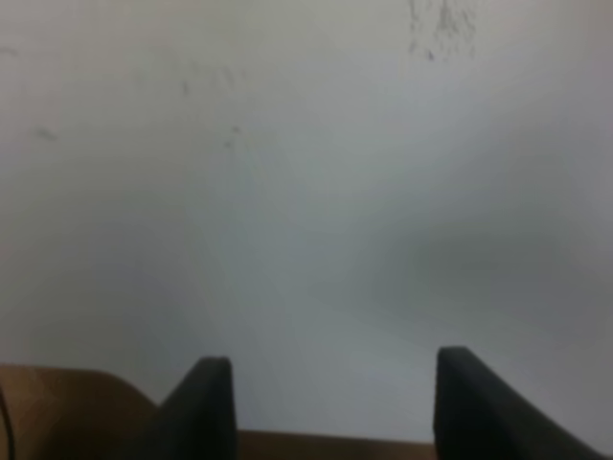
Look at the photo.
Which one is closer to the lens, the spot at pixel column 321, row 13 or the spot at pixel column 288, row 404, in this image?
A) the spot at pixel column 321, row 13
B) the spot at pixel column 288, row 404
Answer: B) the spot at pixel column 288, row 404
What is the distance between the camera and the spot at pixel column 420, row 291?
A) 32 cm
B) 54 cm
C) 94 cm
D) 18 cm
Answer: A) 32 cm
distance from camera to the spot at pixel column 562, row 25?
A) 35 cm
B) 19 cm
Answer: A) 35 cm
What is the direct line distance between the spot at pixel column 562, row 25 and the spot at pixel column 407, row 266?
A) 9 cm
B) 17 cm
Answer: B) 17 cm
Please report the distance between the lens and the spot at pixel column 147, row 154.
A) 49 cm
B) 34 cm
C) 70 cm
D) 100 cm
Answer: B) 34 cm
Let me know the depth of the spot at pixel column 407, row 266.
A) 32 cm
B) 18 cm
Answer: A) 32 cm
